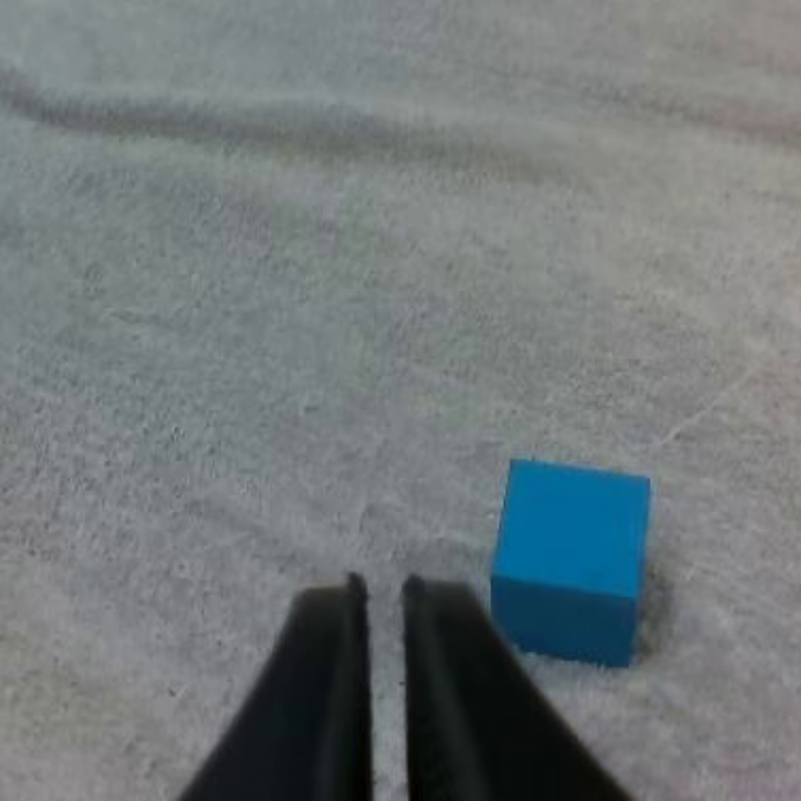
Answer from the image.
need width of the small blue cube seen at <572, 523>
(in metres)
0.038 metres
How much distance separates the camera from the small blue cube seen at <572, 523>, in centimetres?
About 36.2 centimetres from the camera.
